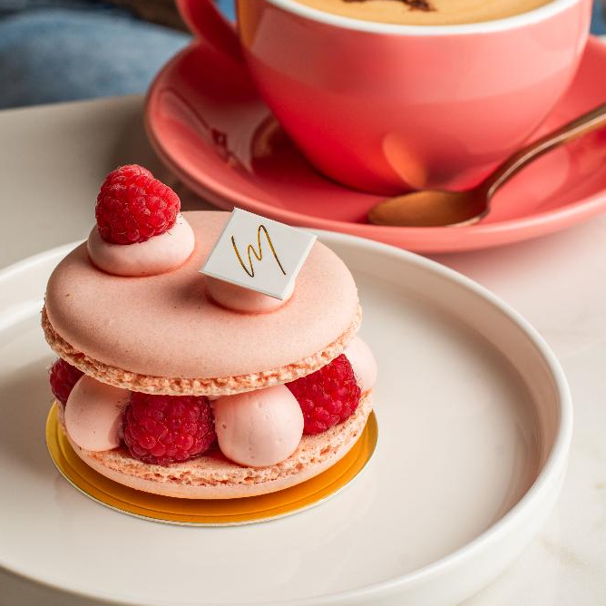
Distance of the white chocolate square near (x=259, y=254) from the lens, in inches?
Approximately 14.1 in.
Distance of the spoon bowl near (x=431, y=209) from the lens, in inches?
Approximately 18.8 in.
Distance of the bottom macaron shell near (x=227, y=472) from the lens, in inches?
Approximately 14.3 in.
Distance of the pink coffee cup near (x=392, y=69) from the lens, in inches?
Approximately 17.8 in.
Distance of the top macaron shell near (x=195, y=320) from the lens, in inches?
Approximately 14.0 in.
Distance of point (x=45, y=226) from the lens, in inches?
Approximately 19.5 in.
